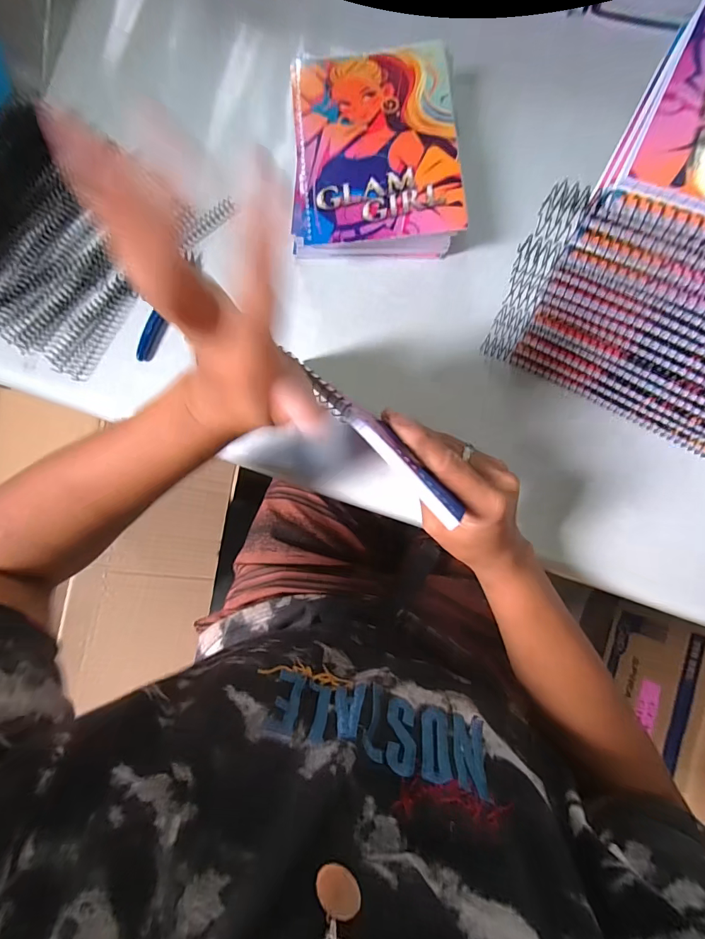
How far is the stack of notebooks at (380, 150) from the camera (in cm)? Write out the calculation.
Edge pixels: (386, 49), (386, 256)
Physical size ≈ 19.9 cm
Apparent size = 256 − 49 = 207 px
Focal length ≈ 410 px
Distance = focal length × physical size ÷ apparent size = 410 × 19.9 ÷ 207 = 39.4 cm
